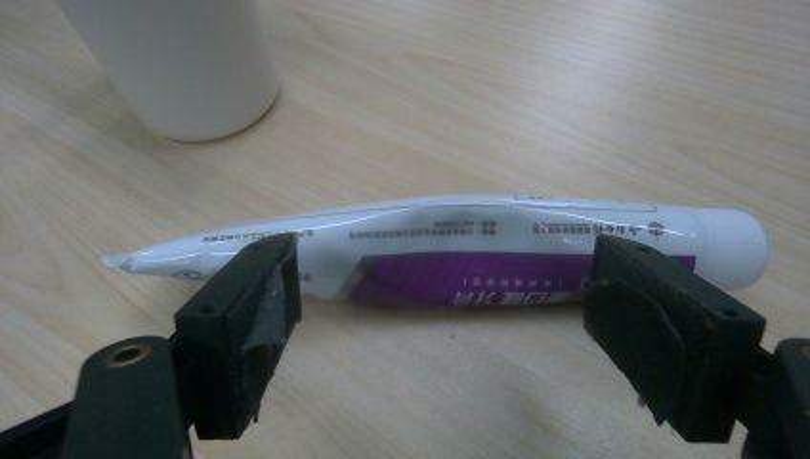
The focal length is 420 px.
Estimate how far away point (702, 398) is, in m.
0.067
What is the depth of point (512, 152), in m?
0.189
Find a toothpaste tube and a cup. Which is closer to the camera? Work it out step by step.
Toothpaste tube: pixel (446, 251), depth ≈ 12.9 cm
Cup: pixel (180, 50), depth ≈ 16.0 cm
Comparison: 12.9 < 16.0
Closer to the camera: toothpaste tube
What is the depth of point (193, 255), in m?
0.116
